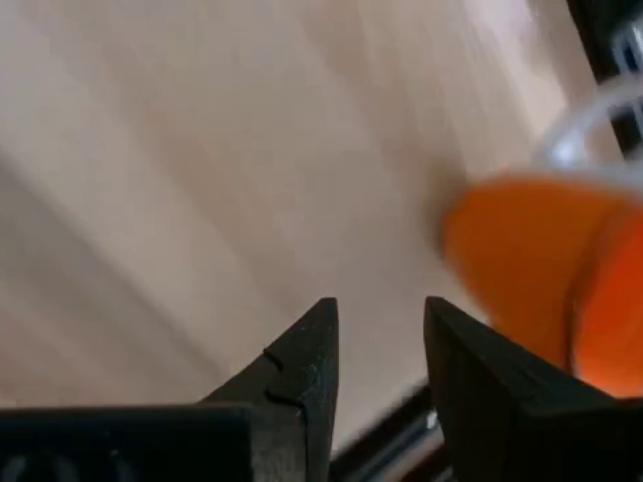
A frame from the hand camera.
Q1. Point (14, 186) or point (631, 24), farther from camera?
A1. Comparing how far point (14, 186) and point (631, 24) are from the camera, the farther is point (631, 24).

Q2. depth of point (223, 342)
A2. Looking through the camera, point (223, 342) is about 21.8 cm away.

Q3. Could you tell me how far apart point (15, 303) and point (393, 413) really are?
A3. The segment joining point (15, 303) and point (393, 413) has a length of 20.2 cm.

Q4. From where this photo was taken, how far away is point (202, 153)?
A4. From the lens, point (202, 153) is about 19.3 cm away.

Q5. Depth of point (393, 413) from the viewer?
A5. Point (393, 413) appears at a camera distance of 25.6 cm.

Q6. How far is point (15, 303) from where the picture was taken?
A6. The camera depth at point (15, 303) is 19.9 cm.

Q7. Can you tell how far point (142, 339) is from the camera?
A7. Relative to the camera, point (142, 339) sits at a depth of 20.9 cm.

Q8. What is the true 3D distance from point (14, 186) to point (223, 342)?
A8. Point (14, 186) and point (223, 342) sit about 11.3 cm from each other.

